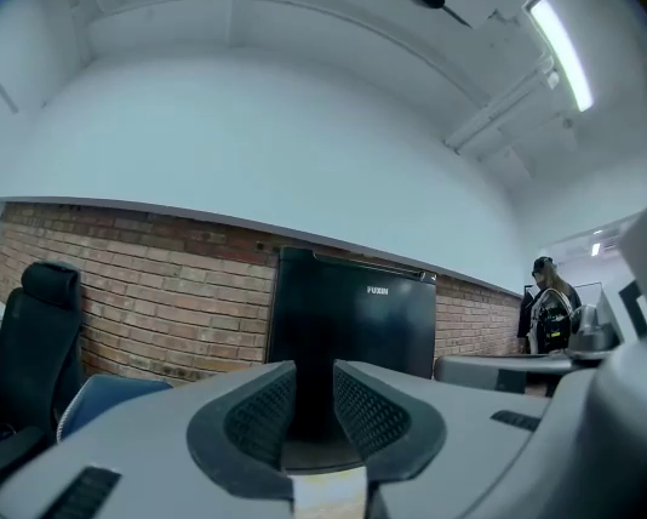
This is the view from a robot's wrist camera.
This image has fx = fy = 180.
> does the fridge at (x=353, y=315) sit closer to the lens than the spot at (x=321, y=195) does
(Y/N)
Y
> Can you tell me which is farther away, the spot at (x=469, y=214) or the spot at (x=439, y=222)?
The spot at (x=469, y=214)
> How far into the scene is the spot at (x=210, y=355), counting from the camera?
~61.1 centimeters
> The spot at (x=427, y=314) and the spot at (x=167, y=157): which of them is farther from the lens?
The spot at (x=167, y=157)
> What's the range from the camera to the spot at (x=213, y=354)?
~61.8 centimeters
